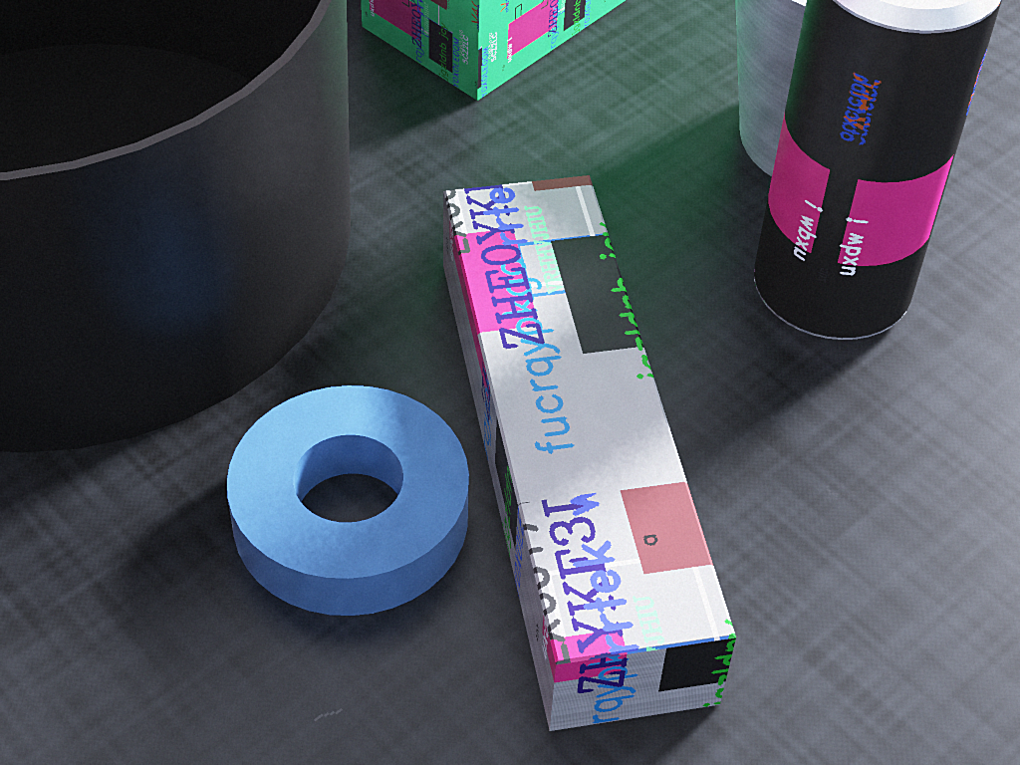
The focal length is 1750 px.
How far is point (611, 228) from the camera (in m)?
0.605
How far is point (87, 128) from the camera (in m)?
0.624
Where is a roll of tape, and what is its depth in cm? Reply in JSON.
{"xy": [351, 551], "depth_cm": 49.2}
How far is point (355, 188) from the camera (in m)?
0.614
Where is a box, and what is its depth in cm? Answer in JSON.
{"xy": [582, 459], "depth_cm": 49.4}
